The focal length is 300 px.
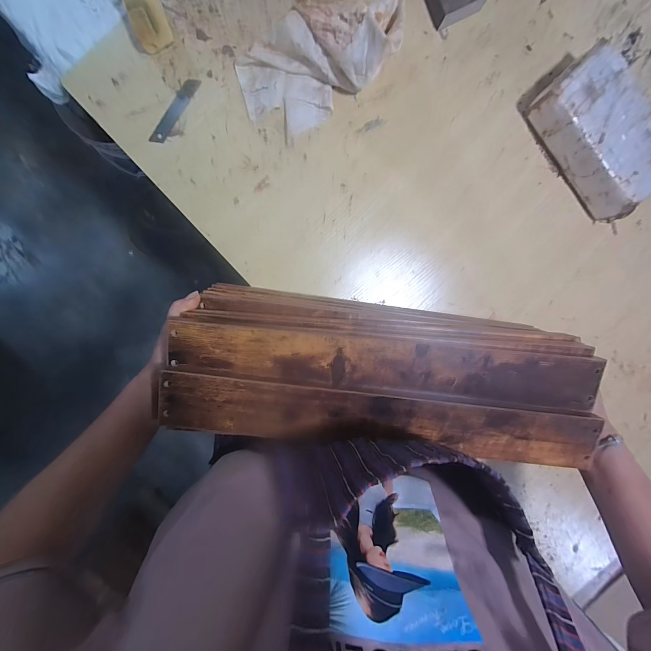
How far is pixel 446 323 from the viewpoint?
380mm

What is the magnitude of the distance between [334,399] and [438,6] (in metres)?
0.527

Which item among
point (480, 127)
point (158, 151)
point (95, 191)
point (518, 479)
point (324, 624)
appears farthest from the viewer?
point (95, 191)

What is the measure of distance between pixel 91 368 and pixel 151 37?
4.403ft

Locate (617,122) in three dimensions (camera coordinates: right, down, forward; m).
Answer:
(0.391, -0.272, 0.397)

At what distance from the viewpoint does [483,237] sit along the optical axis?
1.549 ft

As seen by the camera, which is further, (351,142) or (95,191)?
(95,191)

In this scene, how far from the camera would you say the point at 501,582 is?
0.201m

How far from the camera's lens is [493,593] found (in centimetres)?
19.8

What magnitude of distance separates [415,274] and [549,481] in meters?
0.453

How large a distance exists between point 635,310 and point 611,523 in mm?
379

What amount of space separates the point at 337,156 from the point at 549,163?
0.326 meters

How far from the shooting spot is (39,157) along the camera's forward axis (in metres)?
1.149

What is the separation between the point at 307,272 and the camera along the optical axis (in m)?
0.441

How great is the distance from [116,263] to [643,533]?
158.4 centimetres

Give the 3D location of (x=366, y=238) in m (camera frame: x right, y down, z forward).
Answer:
(0.061, -0.129, 0.443)

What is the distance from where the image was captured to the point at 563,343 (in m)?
0.349

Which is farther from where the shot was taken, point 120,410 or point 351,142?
point 351,142

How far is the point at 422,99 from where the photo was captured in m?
0.425

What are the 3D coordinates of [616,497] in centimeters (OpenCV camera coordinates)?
(31.8, 18.8, 32.5)

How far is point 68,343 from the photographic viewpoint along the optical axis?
4.158 feet

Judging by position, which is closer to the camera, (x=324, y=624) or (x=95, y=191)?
(x=324, y=624)

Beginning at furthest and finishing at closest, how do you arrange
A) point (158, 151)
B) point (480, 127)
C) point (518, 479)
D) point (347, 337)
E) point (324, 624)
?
1. point (518, 479)
2. point (480, 127)
3. point (158, 151)
4. point (347, 337)
5. point (324, 624)
